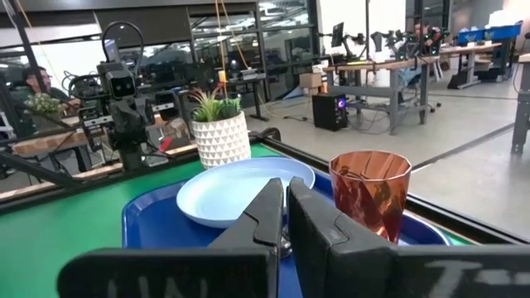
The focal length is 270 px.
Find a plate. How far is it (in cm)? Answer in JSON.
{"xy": [218, 194], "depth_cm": 53.8}
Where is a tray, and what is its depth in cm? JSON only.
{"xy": [157, 227], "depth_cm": 45.3}
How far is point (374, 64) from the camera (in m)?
3.281
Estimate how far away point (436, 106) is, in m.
4.240
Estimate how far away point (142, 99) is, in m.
0.550
